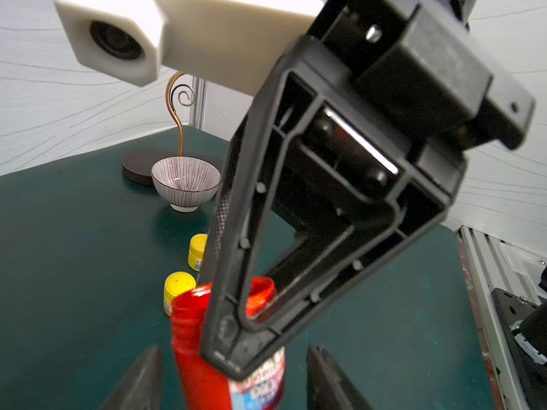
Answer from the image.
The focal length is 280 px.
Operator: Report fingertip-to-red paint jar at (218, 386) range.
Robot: About 0.5 inches.
